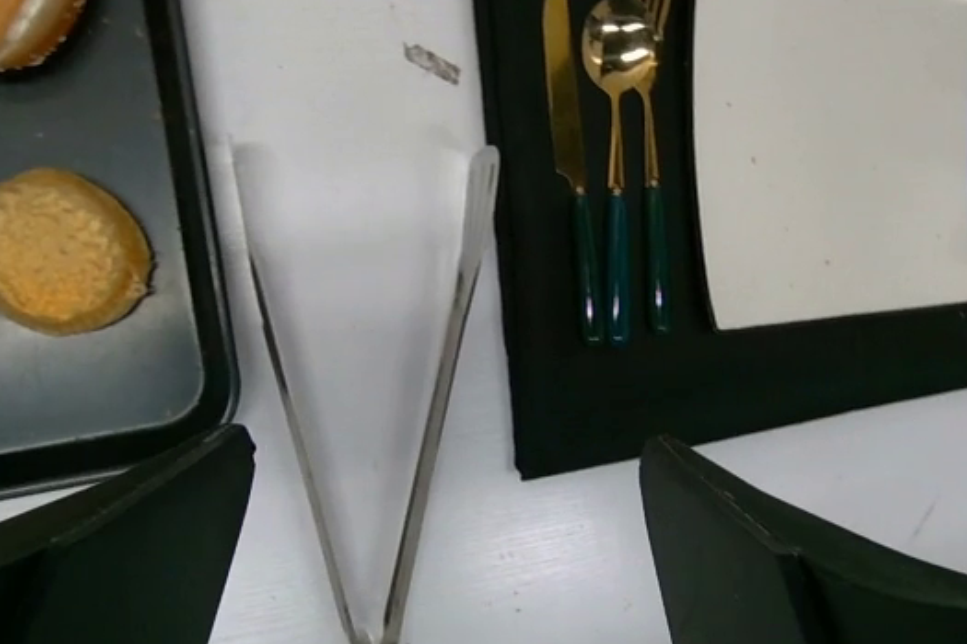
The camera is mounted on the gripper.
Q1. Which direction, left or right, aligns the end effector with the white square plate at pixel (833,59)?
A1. right

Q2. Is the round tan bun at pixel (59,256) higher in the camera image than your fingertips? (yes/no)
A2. yes

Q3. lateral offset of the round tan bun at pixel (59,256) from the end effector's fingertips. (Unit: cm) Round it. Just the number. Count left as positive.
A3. 16

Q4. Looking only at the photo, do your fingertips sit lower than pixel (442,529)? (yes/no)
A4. no

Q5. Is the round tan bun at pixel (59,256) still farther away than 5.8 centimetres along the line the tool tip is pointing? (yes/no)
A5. yes

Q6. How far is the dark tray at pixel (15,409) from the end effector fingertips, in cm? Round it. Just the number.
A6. 26

